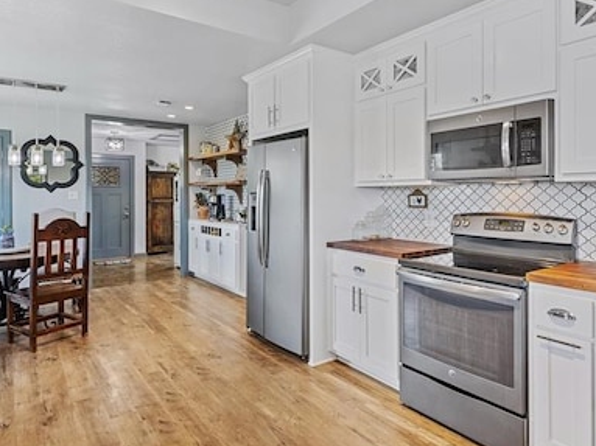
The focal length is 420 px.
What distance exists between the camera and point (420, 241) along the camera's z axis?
3.31m

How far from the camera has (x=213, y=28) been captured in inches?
111

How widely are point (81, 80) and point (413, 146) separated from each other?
3.50m

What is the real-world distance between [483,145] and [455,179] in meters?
0.28

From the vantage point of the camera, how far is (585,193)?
2.32 metres

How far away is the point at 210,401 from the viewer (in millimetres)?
2825

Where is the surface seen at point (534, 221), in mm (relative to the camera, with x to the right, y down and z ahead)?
(1440, -19, 2508)

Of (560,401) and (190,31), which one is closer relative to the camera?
(560,401)

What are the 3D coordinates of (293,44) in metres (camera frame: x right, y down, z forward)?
(-0.03, -1.41, 3.15)

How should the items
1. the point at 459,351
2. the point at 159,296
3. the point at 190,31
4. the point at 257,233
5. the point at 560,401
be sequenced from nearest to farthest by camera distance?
the point at 560,401
the point at 459,351
the point at 190,31
the point at 257,233
the point at 159,296

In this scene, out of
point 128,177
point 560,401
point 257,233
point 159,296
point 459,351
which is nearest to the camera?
point 560,401

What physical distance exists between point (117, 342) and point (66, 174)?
3183mm

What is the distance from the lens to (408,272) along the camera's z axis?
260 centimetres

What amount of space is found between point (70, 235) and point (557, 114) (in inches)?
153

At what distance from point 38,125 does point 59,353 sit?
3580 mm

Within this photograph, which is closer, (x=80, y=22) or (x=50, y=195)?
(x=80, y=22)

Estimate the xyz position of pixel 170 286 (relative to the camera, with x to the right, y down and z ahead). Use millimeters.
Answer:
(-1808, 876, 6150)

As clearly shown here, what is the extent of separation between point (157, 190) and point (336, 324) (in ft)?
23.3

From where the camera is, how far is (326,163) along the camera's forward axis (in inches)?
132

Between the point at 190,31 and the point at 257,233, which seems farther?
the point at 257,233

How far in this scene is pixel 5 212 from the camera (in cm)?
568

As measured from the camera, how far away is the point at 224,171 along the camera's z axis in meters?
6.48

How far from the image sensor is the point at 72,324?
13.2 ft
